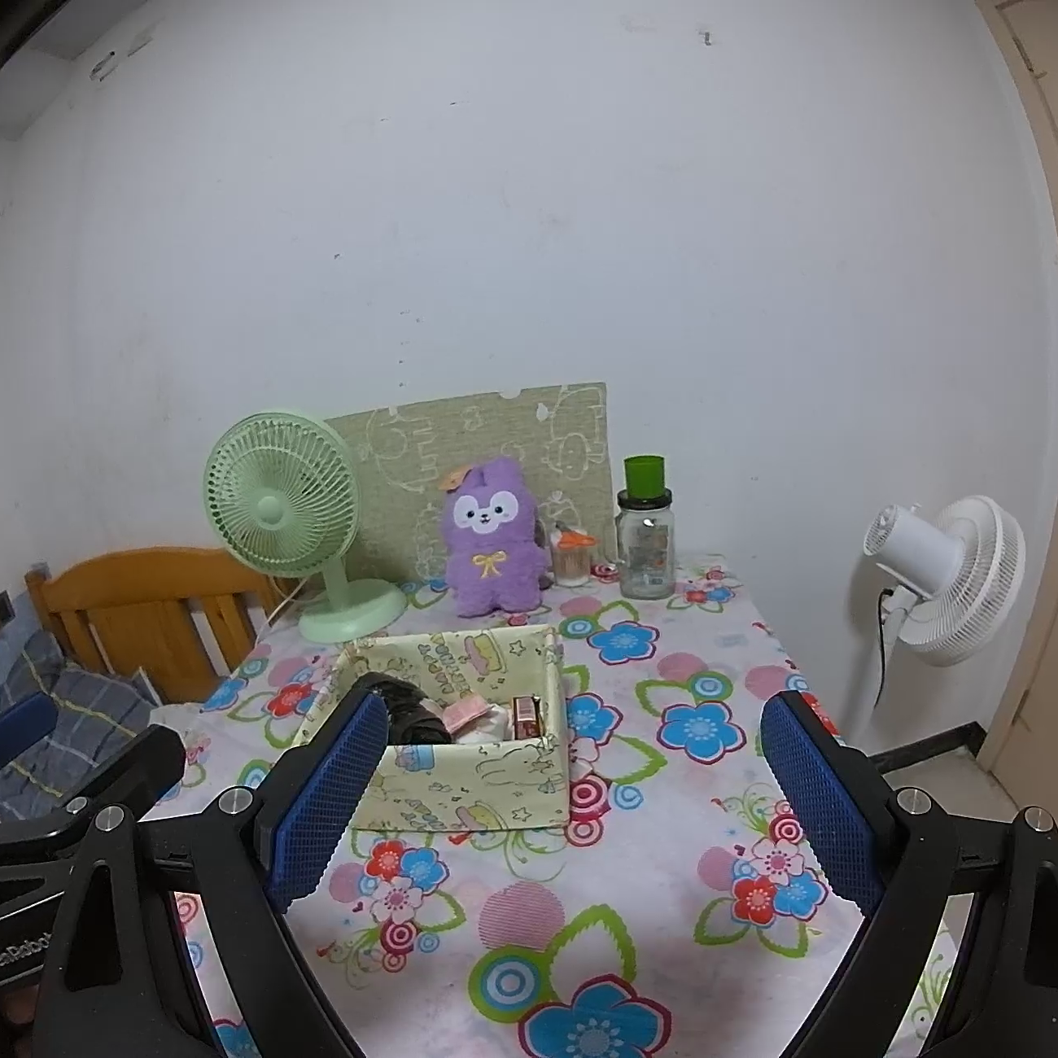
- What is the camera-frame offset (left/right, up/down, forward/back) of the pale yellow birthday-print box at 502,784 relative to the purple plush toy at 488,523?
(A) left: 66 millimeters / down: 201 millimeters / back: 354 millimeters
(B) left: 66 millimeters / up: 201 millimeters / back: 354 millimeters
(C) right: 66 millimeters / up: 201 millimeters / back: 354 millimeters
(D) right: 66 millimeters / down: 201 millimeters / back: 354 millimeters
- (D)
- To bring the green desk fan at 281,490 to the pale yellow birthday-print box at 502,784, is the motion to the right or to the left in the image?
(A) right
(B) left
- (A)
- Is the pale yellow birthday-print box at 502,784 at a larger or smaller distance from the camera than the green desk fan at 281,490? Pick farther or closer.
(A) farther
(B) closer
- (B)
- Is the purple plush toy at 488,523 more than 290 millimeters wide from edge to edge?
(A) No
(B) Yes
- (A)
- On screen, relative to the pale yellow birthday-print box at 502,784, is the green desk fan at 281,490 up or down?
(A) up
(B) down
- (A)
